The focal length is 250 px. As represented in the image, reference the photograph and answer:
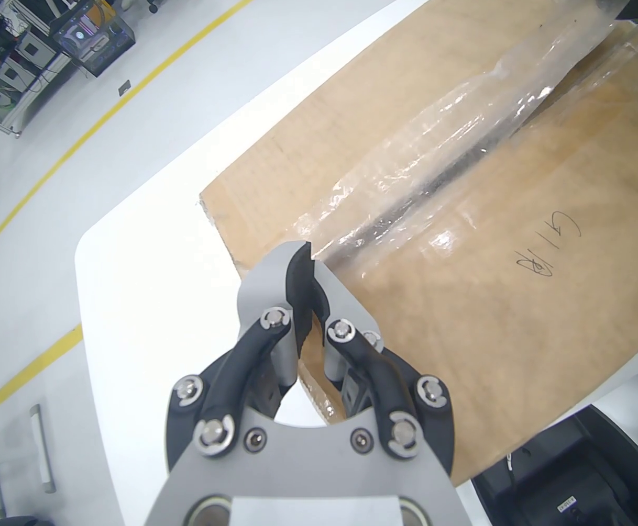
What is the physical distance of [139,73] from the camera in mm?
1671

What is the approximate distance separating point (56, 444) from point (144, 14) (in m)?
3.191

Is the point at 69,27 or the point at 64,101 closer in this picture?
the point at 69,27

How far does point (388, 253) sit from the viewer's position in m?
0.135

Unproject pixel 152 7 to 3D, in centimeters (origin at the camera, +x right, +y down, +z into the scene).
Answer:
(-137.1, -211.1, 181.0)

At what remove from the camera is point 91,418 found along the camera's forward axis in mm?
1090

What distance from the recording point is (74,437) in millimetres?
1094

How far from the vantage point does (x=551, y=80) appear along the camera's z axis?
5.03 inches

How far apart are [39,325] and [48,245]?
53.8cm

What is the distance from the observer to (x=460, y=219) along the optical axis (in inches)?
5.10

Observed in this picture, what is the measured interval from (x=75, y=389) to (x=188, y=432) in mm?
1757

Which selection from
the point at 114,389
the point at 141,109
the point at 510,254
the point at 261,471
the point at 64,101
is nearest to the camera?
the point at 261,471

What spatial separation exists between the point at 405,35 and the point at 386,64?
2.9 centimetres

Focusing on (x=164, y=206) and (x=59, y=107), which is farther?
(x=59, y=107)

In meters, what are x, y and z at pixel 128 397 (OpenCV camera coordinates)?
(-0.295, 0.209, 0.361)

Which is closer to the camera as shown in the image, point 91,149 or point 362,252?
point 362,252

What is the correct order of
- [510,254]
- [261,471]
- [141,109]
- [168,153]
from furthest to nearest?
[141,109] > [168,153] > [510,254] > [261,471]

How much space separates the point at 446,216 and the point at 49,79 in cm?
354.6

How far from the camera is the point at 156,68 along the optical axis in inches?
63.74

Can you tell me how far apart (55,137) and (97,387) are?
8.766 ft

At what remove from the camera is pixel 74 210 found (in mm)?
1519

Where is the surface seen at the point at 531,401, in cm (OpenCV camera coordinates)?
(9.6, 6.3, 10.9)

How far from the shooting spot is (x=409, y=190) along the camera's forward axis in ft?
0.447
